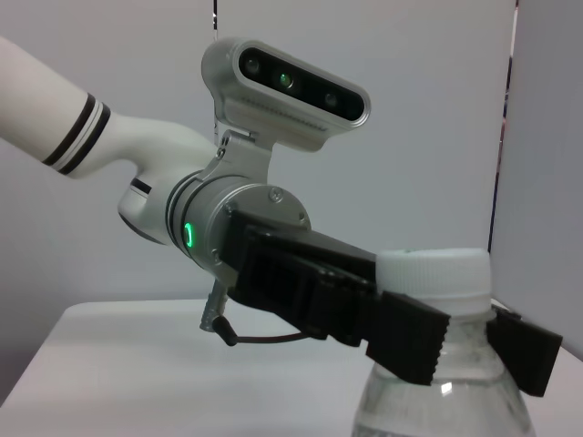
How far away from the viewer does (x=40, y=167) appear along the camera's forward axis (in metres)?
0.681

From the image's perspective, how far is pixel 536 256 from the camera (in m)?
0.726

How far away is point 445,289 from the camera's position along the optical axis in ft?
0.491

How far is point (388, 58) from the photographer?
2.402ft

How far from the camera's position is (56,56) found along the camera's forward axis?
2.156 ft

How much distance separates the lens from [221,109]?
0.911ft

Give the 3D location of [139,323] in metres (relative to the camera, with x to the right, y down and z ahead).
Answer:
(-0.192, 0.127, 0.674)

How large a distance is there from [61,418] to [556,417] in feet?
1.457

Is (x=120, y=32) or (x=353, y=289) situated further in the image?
(x=120, y=32)

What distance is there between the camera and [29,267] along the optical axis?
71.0 centimetres

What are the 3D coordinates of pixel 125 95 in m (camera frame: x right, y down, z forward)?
(-0.212, -0.153, 0.681)

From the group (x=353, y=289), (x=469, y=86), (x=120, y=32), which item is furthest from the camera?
(x=469, y=86)

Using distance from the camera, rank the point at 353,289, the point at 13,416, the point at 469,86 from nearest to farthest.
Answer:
the point at 353,289 → the point at 13,416 → the point at 469,86

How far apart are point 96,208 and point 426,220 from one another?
1.486 feet

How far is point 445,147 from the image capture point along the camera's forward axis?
777 millimetres

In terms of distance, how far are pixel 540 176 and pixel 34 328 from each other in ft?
2.255

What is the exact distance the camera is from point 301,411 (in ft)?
1.657

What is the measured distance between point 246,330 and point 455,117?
40.6 cm

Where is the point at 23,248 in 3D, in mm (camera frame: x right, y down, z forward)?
(-346, 37, 702)

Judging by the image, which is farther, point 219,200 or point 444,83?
point 444,83

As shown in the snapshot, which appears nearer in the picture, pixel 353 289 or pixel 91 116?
pixel 353 289

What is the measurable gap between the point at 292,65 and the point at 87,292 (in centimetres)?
56.5

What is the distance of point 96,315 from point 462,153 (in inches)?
21.12
